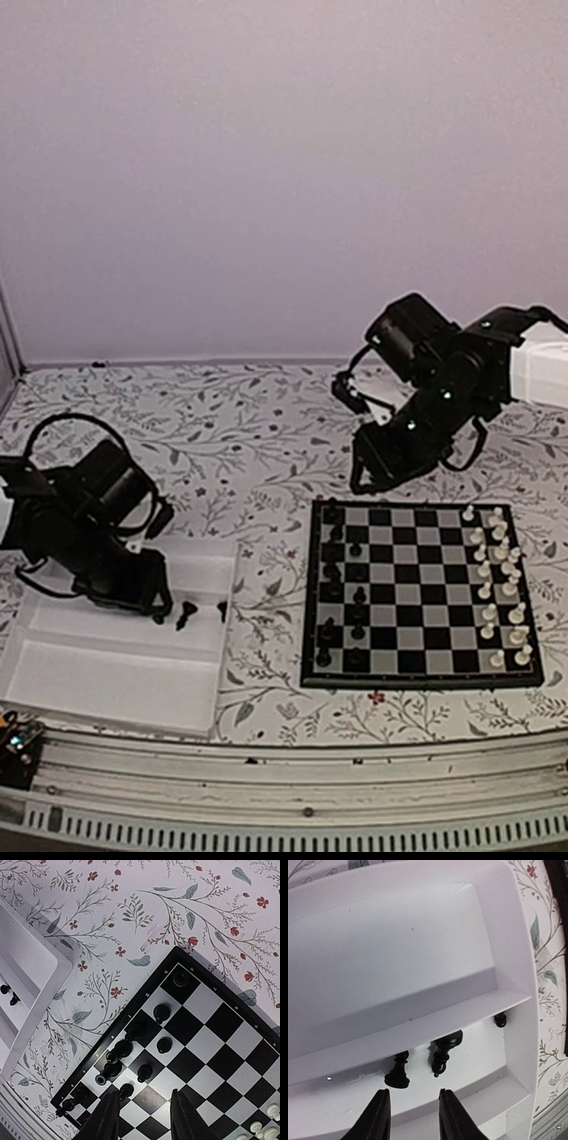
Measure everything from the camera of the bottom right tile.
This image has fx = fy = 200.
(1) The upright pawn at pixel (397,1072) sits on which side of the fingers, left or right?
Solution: Left for the upright pawn at pixel (397,1072).
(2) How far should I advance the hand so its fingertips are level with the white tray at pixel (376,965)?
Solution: Approximately 4.3 cm.
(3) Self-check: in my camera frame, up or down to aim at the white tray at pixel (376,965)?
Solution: Up from the camera's view.
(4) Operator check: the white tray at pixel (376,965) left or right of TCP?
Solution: I'm going with left.
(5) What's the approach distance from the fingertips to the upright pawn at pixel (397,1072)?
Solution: About 2.1 cm, forward only.
